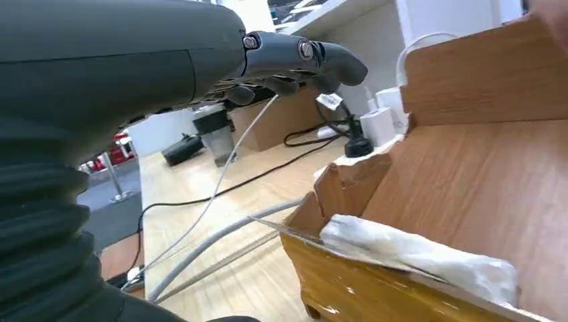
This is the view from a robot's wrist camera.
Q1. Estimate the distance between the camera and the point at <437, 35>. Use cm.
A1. 35.4 cm

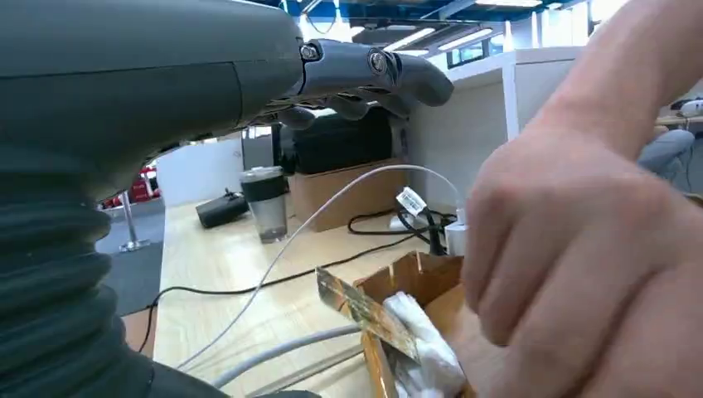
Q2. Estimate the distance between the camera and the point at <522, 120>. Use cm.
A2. 37.0 cm

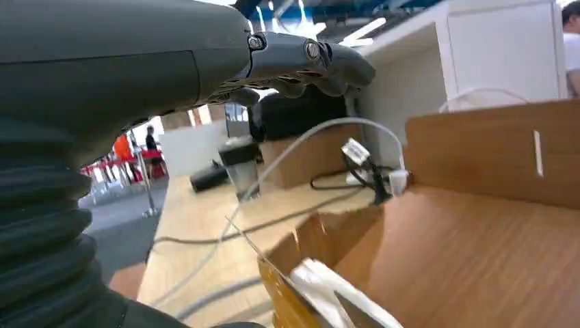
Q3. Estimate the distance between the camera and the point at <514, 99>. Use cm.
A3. 33.3 cm

